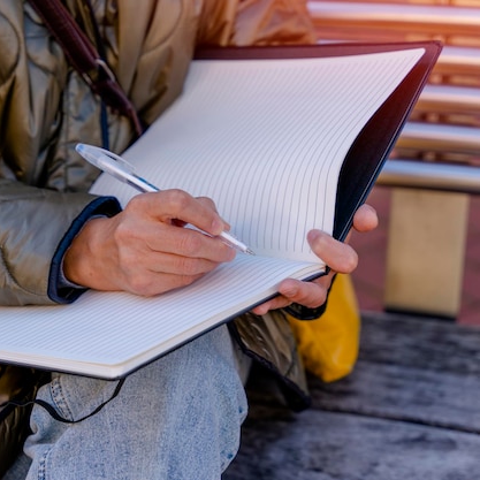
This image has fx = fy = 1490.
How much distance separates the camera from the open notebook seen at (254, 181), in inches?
Depth: 41.4 in.
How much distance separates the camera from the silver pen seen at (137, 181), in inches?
Depth: 39.4 in.
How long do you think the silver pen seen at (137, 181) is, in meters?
I make the silver pen seen at (137, 181) about 0.138 m.
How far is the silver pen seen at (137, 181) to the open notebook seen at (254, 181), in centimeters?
Close to 9.8 cm.
